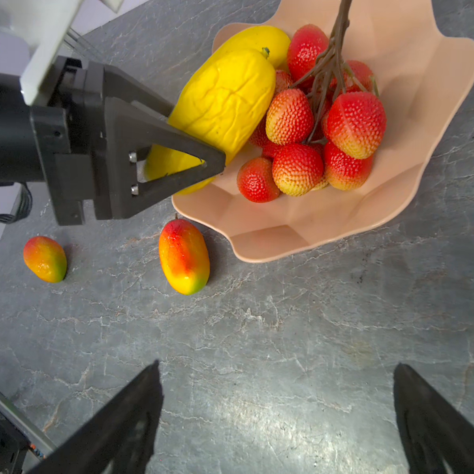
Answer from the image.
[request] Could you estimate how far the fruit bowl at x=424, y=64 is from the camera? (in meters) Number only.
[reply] 0.195
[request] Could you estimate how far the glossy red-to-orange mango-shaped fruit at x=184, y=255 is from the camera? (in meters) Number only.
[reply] 0.255
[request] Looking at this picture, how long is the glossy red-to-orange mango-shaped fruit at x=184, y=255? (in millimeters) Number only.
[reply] 75
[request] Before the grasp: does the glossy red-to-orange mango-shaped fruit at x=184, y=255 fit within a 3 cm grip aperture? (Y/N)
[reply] N.
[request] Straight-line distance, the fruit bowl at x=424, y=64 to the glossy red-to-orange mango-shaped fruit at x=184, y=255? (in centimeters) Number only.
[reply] 24.7
